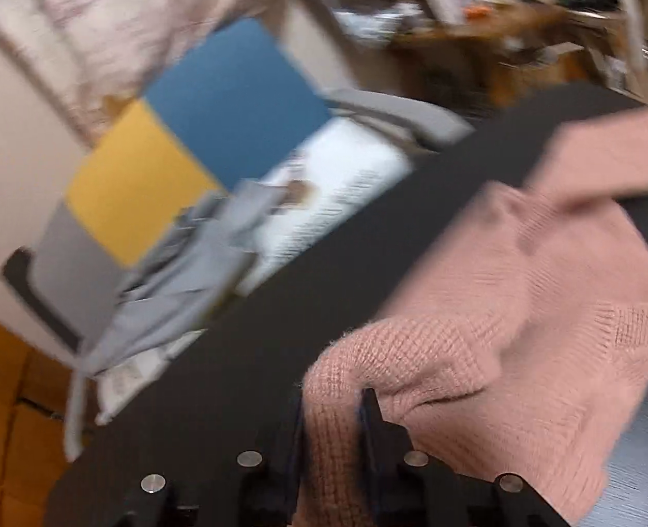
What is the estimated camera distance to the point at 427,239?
0.308 metres

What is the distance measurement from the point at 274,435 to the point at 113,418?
606 millimetres

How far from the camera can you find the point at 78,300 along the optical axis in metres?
0.852

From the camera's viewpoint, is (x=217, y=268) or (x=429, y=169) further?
(x=217, y=268)

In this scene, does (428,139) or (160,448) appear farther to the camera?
(428,139)

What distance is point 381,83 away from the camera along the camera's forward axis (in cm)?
103.8

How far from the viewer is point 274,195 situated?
0.689m

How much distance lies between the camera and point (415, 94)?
3.521 ft

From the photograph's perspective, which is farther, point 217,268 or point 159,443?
point 217,268

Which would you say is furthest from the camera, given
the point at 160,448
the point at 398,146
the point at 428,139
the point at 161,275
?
the point at 161,275

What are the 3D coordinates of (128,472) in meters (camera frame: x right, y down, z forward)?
(-0.316, 0.314, 0.348)

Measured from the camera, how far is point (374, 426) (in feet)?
0.274

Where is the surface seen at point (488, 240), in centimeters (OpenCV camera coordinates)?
(12.4, -2.0, 21.7)

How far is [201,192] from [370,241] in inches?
24.65

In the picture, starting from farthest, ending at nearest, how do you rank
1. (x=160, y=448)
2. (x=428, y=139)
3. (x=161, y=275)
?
1. (x=161, y=275)
2. (x=428, y=139)
3. (x=160, y=448)

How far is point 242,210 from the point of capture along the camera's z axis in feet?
2.305

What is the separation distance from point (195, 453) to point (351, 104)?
757 millimetres

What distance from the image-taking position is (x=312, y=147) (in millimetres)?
742

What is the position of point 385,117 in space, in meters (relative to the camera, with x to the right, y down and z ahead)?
(0.121, -0.303, 0.598)

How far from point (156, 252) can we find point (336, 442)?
802 millimetres

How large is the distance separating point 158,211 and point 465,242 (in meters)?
0.826

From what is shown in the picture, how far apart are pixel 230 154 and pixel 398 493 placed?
0.857 meters

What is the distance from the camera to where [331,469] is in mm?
84
